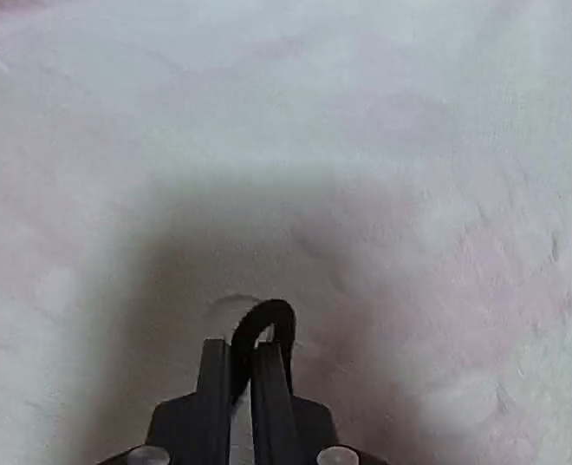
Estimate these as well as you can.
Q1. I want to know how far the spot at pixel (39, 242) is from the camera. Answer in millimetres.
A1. Maybe 203 mm.

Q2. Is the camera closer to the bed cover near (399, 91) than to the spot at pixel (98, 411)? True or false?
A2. False.

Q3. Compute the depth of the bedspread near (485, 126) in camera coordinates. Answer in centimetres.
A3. I'd say 20.9 cm.

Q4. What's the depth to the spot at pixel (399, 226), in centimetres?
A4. Around 18.2 cm.

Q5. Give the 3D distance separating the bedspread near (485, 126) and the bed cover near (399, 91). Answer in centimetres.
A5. Roughly 4.4 cm in a straight line.

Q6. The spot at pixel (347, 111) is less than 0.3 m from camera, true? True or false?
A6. True.

